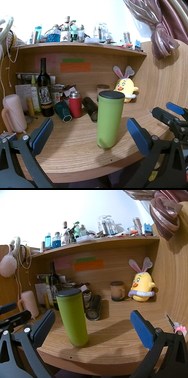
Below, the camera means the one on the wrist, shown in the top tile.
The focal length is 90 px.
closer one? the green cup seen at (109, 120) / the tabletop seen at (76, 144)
The green cup, by the look of it.

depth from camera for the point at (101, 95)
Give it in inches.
That's 8.0 inches.

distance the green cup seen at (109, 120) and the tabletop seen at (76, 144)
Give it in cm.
I get 15.5 centimetres.

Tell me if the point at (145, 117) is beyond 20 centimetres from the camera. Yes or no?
Yes

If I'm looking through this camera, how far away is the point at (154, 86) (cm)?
It's 45.0 centimetres away.

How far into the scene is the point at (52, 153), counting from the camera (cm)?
Estimated at 20.8 centimetres.

